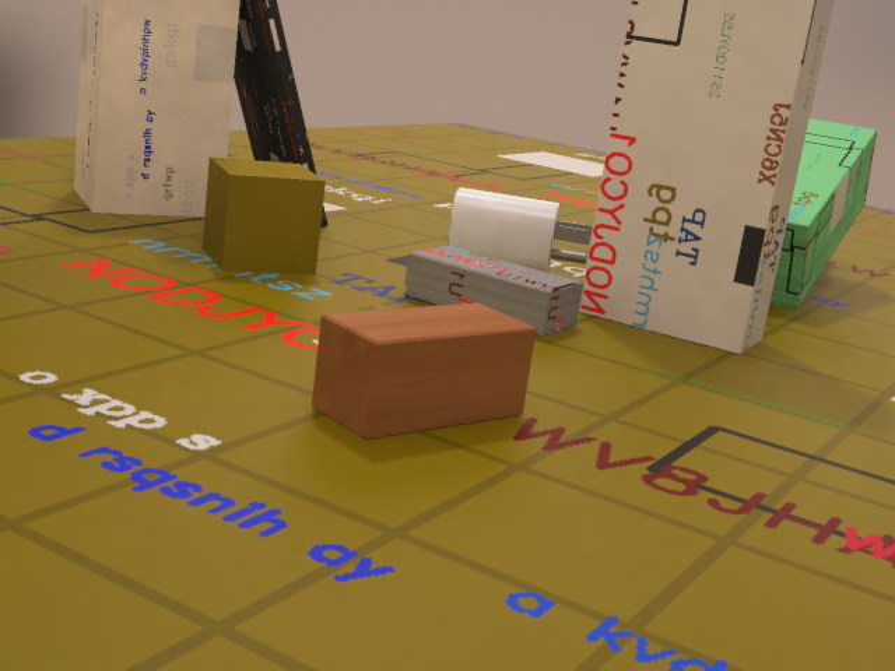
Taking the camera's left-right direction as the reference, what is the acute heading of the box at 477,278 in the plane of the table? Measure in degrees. Around 34°
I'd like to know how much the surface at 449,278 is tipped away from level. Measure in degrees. Around 90°
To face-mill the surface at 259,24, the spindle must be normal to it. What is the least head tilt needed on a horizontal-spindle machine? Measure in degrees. Around 19°
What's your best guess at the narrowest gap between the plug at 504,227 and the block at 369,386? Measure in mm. Around 167 mm
